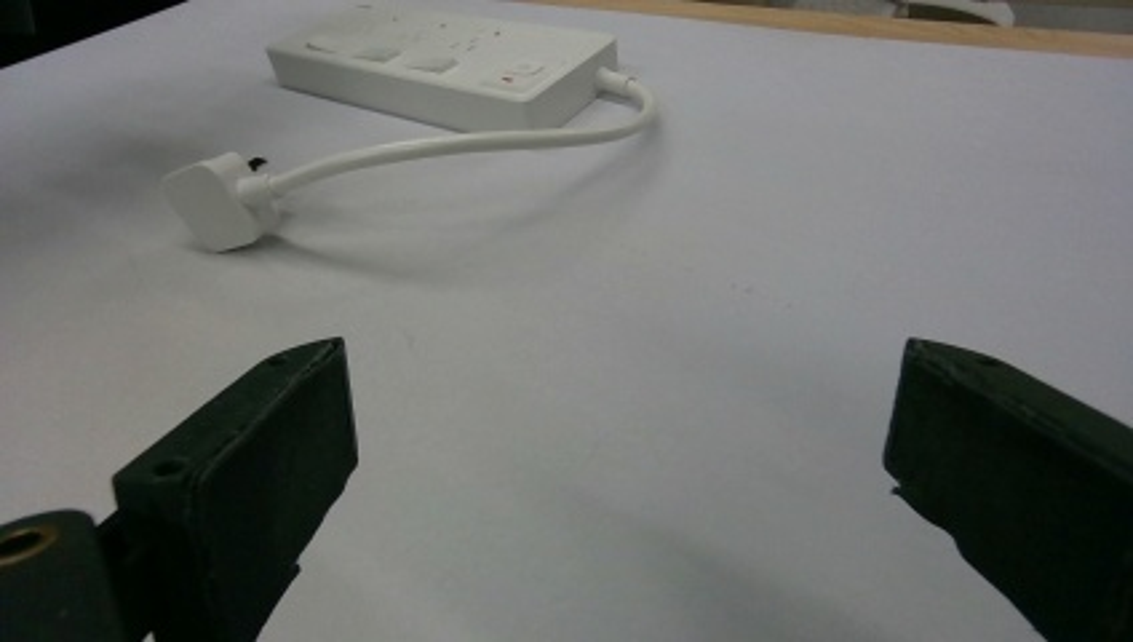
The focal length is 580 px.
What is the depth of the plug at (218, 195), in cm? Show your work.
Physical size: about 3.7 cm
Edges: (207, 162), (235, 246)
Size in the image = sqrt((235 - 207)^2 + (246 - 162)^2) = 89 px
Depth = focal length * physical size / size in the image = 580 * 3.7 / 89 = 24.1 cm
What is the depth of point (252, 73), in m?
0.407
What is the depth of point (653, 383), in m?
0.177
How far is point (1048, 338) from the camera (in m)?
0.173
